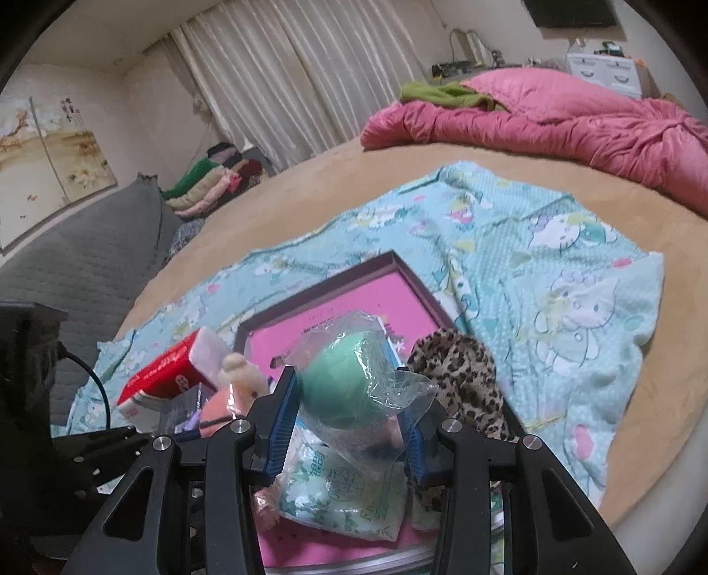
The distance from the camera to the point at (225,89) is 1.84 meters.
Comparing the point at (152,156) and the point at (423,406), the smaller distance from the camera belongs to the point at (423,406).
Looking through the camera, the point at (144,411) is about 0.25 meters away.
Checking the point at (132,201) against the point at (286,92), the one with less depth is the point at (132,201).
